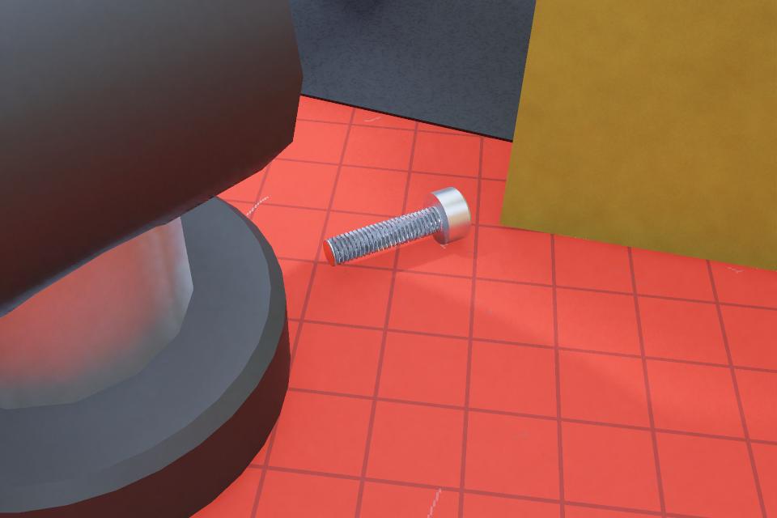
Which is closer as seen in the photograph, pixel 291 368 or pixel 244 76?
pixel 244 76

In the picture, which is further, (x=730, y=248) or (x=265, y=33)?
(x=730, y=248)

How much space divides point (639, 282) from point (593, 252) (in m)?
0.020

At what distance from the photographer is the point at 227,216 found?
0.853ft

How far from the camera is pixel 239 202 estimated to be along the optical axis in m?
0.318

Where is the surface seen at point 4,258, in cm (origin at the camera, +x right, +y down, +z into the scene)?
(-7.1, 0.0, 15.6)

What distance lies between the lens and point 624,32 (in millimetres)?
251

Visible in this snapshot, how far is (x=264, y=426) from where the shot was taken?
0.769 ft

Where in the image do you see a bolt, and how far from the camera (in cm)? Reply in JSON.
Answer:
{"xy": [432, 221], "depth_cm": 29.6}

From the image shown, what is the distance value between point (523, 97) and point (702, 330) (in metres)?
0.096

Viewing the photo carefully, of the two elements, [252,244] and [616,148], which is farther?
[616,148]

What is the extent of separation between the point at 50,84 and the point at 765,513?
0.208 m

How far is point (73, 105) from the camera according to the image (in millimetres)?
152

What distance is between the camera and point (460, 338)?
274 mm

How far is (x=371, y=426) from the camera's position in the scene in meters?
0.249

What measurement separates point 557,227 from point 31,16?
0.670 feet

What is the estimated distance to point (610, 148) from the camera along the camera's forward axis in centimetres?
27.9

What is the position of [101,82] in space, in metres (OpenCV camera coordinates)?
(-0.052, -0.032, 0.154)
